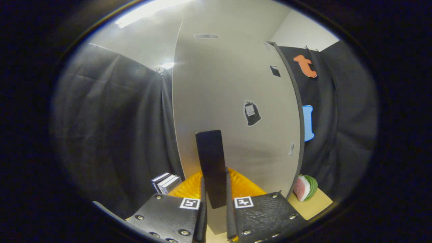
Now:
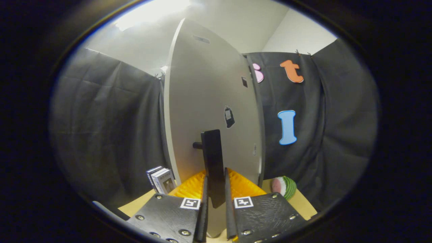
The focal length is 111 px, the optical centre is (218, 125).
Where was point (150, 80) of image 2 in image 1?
[150, 74]
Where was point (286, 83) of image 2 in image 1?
[301, 78]
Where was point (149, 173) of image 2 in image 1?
[155, 182]
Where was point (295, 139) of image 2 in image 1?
[313, 135]
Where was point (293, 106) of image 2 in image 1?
[310, 101]
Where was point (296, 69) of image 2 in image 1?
[309, 64]
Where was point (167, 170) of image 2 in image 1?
[176, 177]
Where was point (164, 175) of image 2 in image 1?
[173, 184]
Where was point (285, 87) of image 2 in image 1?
[300, 82]
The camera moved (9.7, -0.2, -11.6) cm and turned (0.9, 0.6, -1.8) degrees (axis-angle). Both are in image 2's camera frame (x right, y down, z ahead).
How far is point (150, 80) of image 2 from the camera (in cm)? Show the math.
Match in image 1: (150, 74)
Lens distortion: too large to triangulate
Depth: about 92.1 cm
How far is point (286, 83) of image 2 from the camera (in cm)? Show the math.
Match in image 1: (301, 78)
Lens distortion: too large to triangulate
Depth: about 76.6 cm
